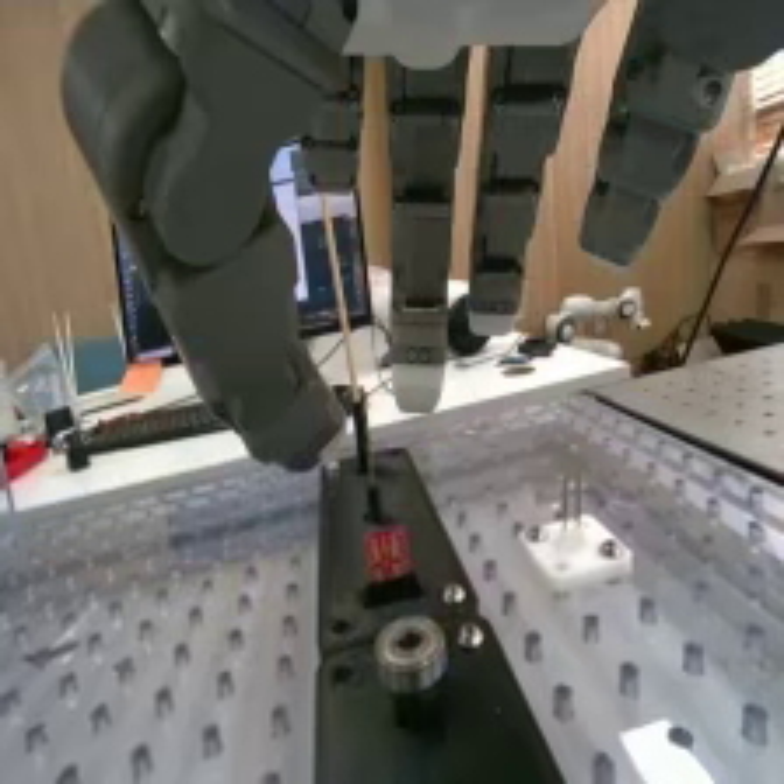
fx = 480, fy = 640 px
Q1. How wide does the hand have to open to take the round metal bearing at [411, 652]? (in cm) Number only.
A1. 2.3

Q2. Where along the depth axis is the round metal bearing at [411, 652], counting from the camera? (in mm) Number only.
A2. 154

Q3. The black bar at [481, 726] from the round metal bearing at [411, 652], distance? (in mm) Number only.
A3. 27

